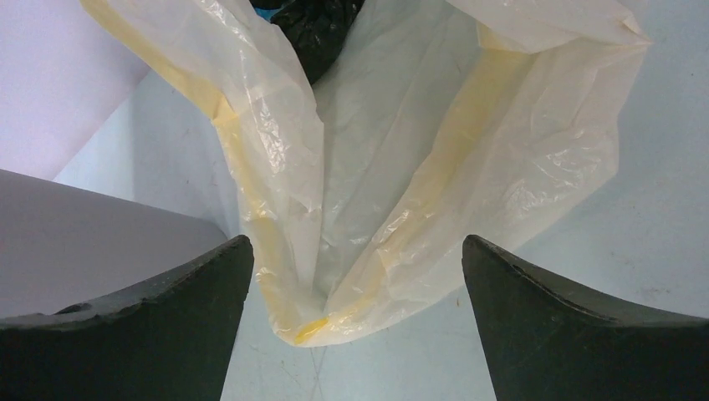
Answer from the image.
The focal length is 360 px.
Query: By how much should the gripper move forward to bring its tips level with the black trash bag at 313,21?
Result: ~22.7 centimetres
Query: Identify whether the black trash bag at 313,21 is left or right of the gripper in the image.
Result: left
